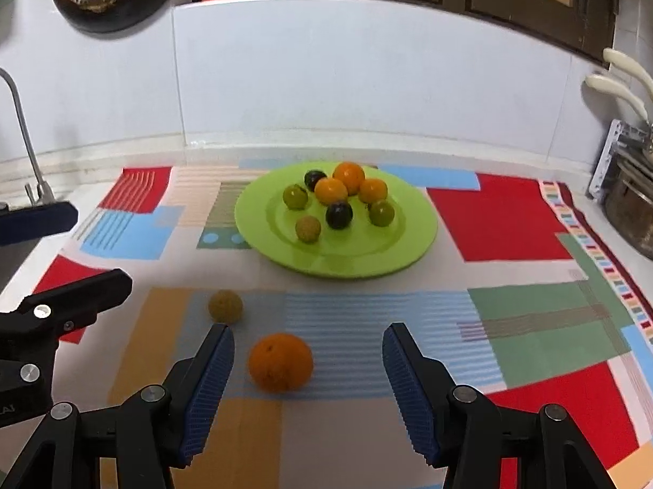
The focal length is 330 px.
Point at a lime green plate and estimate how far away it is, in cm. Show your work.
Pixel: (358, 251)
Edge pixels: (235, 204), (435, 236)
Size in pixels = sqrt((435 - 235)^2 + (236 - 204)^2) = 203 px
True size ≈ 21.4 cm
Depth = focal length * true size / size in pixels = 330 * 21.4 / 203 = 34.8 cm
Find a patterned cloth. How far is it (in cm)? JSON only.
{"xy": [531, 313], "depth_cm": 25.5}
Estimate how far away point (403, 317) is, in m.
0.259
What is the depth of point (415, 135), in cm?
43.8
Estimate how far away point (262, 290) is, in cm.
28.1
